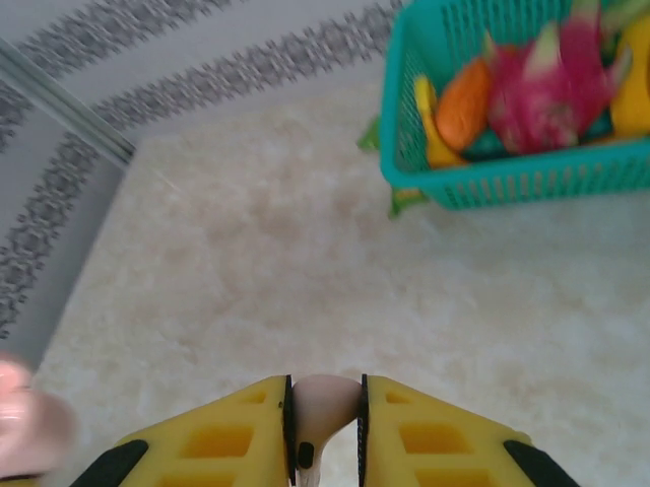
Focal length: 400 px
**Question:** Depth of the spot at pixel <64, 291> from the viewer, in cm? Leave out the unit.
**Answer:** 70.9

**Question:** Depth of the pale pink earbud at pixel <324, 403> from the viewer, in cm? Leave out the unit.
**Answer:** 8.5

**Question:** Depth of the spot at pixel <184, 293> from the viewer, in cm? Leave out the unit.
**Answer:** 54.9

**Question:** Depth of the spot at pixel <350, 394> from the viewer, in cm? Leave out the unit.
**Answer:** 8.7

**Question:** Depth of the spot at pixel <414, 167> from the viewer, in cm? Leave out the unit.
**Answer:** 39.9

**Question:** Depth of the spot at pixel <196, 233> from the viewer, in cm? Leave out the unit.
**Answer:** 59.5

